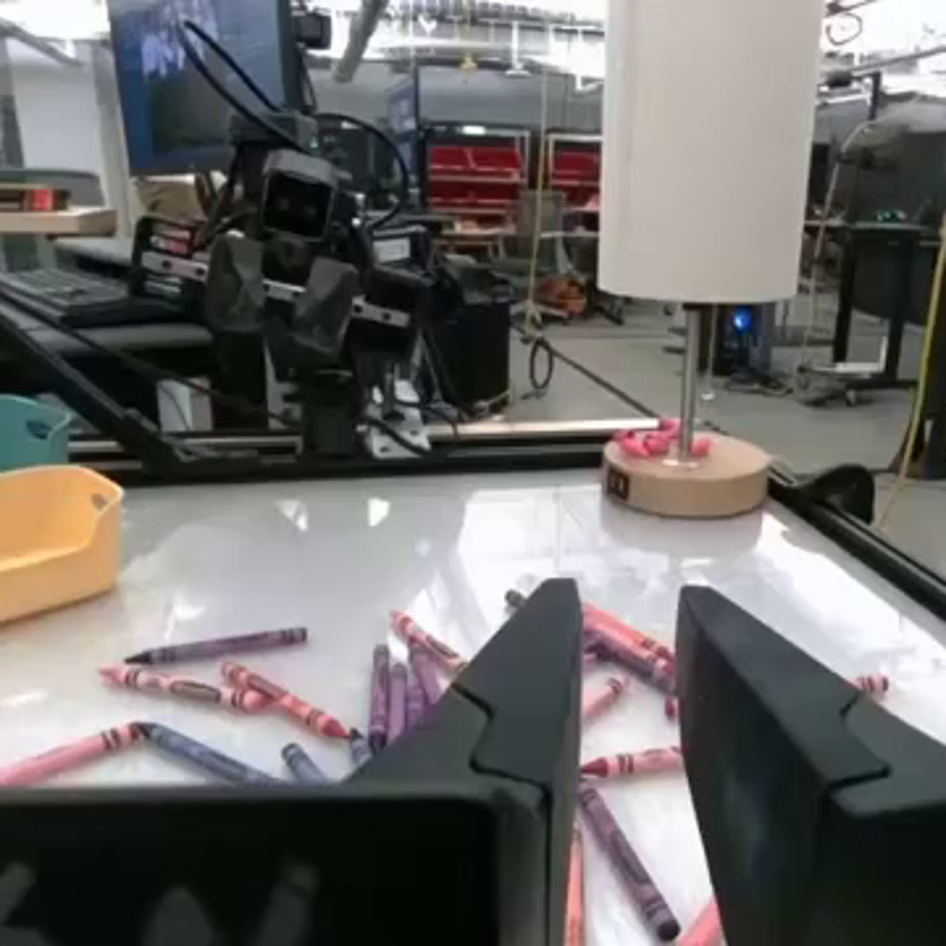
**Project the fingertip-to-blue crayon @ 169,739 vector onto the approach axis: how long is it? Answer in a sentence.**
The gripper's remaining advance to be level with the blue crayon @ 169,739 is 225mm.

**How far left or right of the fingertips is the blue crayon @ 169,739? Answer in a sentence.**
The side-to-side move that centers the gripper on the blue crayon @ 169,739 is 186mm left.

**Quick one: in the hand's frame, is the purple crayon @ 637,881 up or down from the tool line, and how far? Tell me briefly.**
It's 208mm down in the gripper's frame.

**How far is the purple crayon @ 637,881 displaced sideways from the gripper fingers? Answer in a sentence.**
Measured left/right from the fingertips, the purple crayon @ 637,881 sits 24mm right.

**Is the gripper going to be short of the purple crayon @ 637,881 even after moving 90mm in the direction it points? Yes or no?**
yes

